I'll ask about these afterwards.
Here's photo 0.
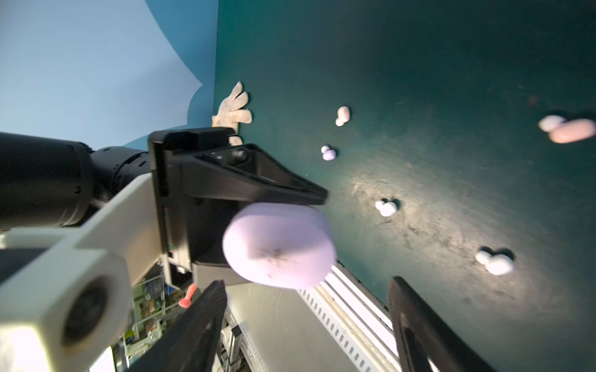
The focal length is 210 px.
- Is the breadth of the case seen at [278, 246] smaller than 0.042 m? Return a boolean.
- false
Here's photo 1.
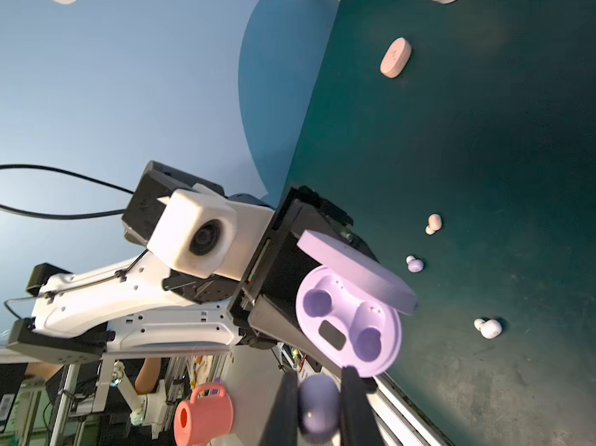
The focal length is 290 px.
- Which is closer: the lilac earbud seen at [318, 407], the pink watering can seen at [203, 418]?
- the lilac earbud
